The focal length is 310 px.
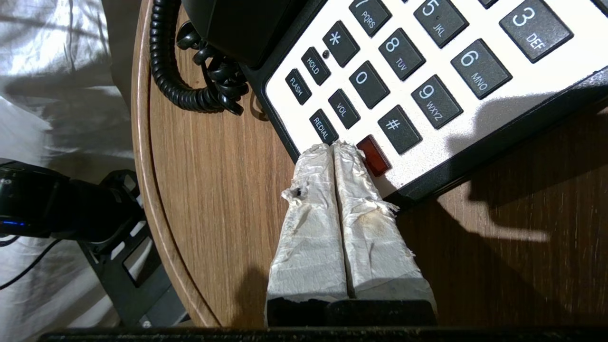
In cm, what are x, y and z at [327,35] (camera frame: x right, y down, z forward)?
(1.0, -5.4, 11.9)

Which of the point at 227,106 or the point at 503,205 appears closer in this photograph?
the point at 503,205

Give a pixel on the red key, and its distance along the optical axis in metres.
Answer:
(374, 155), 0.114 metres

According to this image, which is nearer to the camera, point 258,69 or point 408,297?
point 408,297

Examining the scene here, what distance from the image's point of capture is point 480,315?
0.438 ft

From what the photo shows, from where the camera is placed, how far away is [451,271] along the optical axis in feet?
0.46

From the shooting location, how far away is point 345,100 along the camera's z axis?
0.389 feet

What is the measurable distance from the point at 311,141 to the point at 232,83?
6.4 cm

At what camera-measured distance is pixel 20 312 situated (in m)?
0.64

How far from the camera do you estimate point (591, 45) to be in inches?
2.83

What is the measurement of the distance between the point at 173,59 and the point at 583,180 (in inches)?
10.29

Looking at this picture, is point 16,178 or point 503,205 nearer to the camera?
point 503,205

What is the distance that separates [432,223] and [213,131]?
161 millimetres

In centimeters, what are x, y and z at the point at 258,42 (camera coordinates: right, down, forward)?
(-2.0, -5.8, 13.3)

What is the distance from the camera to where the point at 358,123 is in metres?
0.12

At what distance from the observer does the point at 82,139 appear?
49.0 centimetres

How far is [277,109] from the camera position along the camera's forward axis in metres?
0.14

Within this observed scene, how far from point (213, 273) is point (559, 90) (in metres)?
0.23
